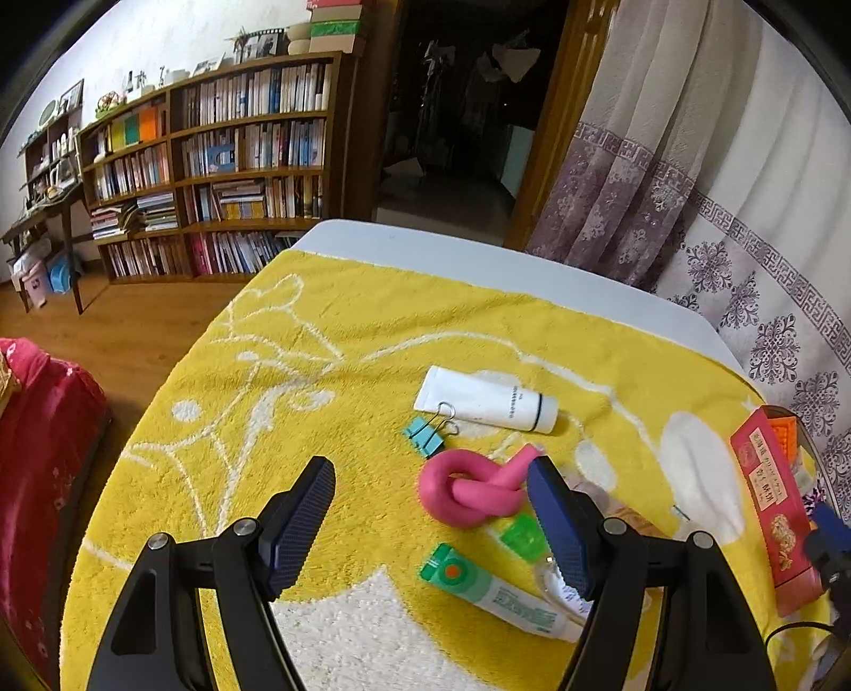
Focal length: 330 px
Of the teal binder clip at column 420, row 432 and the yellow towel at column 317, row 361, the more distant from the viewpoint is the yellow towel.
From one end to the other, the white tube at column 477, row 399 is roughly 101 millimeters.
From the image, the width of the white tube at column 477, row 399 is estimated at 31 millimeters.
